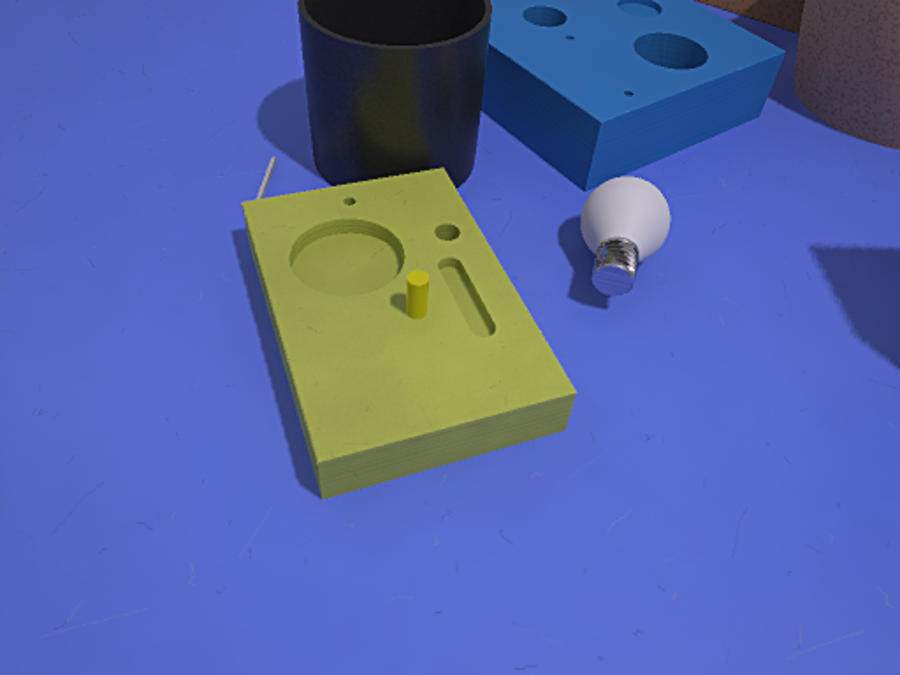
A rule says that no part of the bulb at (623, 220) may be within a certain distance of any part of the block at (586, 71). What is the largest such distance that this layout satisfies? Approx. 1.0 in
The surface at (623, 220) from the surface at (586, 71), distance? Approx. 4.0 in
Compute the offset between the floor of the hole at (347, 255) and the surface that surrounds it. Approx. 0.3 in
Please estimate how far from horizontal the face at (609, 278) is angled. Approx. 90 deg
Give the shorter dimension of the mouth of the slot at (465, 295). Approx. 0.4 in
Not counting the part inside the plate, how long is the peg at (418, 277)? Approx. 0.7 in
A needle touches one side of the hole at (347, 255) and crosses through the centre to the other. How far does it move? Approx. 1.7 in
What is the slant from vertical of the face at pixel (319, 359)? Approx. 90 deg
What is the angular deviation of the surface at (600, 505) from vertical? Approx. 90 deg
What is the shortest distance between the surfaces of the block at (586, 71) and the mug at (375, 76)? Approx. 0.8 in
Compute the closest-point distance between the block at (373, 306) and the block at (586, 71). Approx. 2.6 in
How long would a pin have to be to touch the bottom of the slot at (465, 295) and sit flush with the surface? Approx. 0.2 in
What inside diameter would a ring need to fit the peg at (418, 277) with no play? Approx. 0.3 in
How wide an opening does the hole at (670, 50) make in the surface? Approx. 1.5 in
